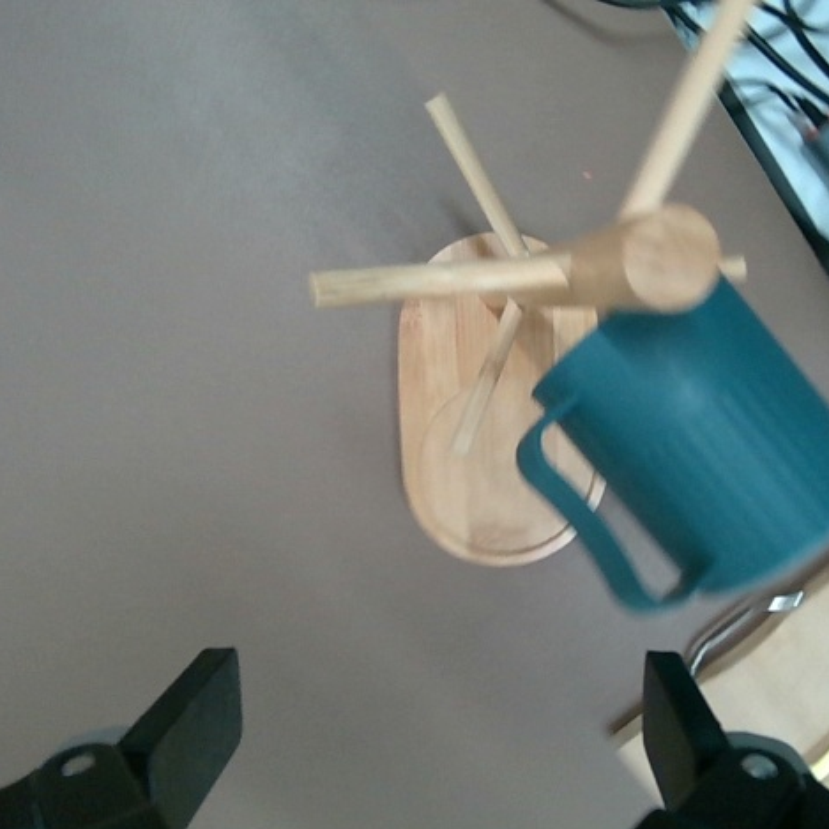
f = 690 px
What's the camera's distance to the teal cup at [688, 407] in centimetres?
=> 21.0 cm.
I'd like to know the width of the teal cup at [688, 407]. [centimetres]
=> 8.7 cm.
